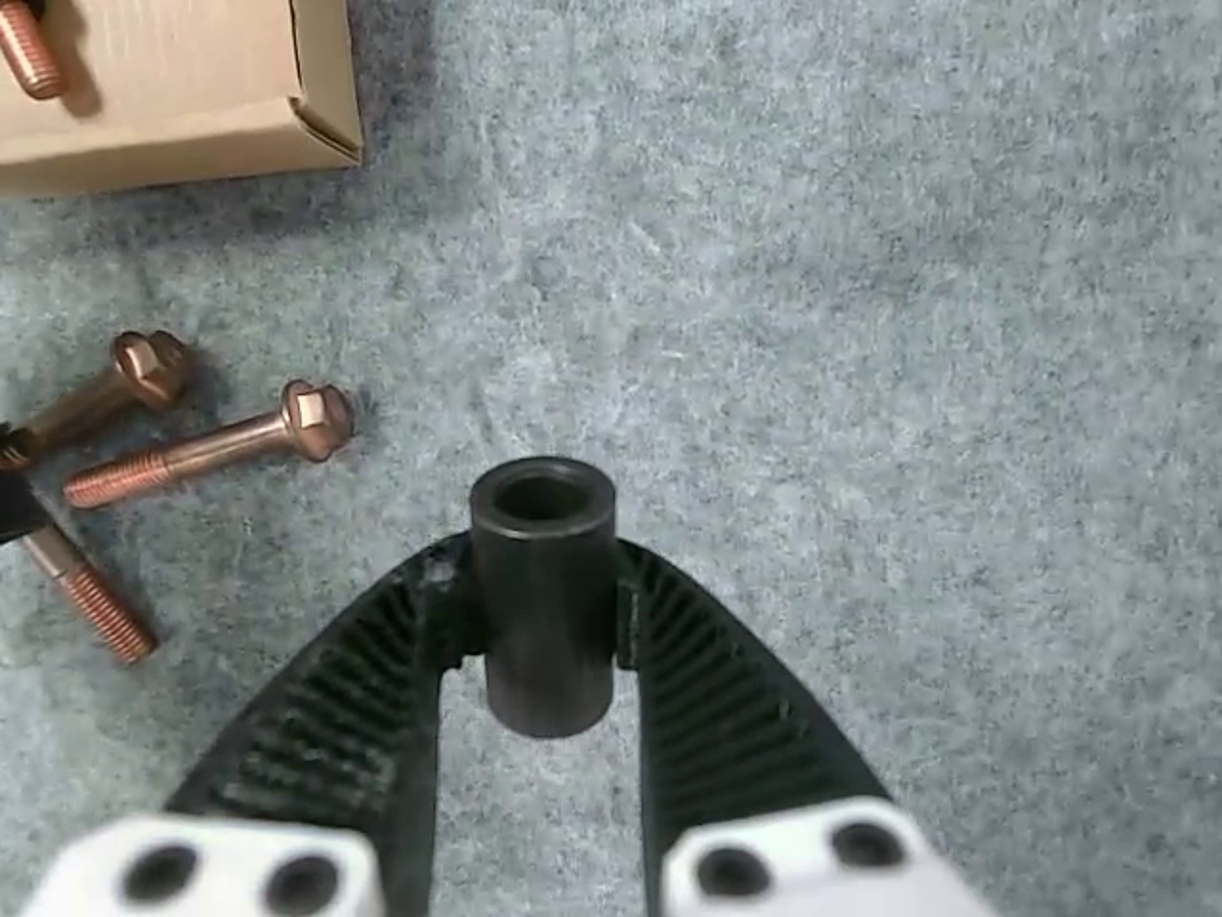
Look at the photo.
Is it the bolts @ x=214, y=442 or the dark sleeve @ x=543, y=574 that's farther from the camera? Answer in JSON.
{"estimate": "bolts"}
